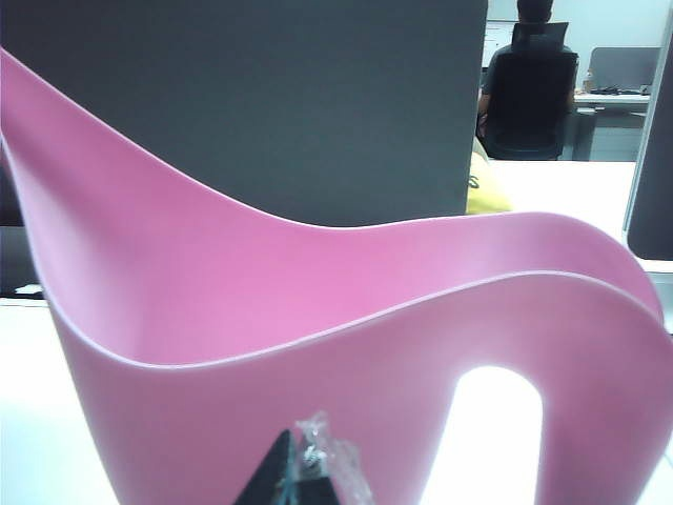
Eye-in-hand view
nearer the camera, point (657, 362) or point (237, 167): point (657, 362)
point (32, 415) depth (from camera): 36.8 cm
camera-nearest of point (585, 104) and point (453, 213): point (453, 213)
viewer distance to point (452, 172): 58.6 cm
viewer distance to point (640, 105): 353.1 cm
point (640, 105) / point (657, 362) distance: 416.2 cm
